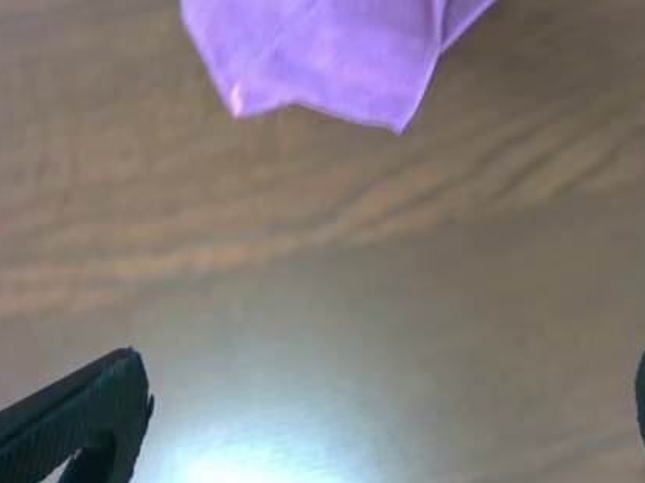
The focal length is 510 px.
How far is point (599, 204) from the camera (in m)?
0.32
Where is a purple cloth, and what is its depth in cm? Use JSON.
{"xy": [330, 5], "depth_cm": 31.8}
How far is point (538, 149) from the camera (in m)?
0.33
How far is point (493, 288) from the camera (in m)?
0.32
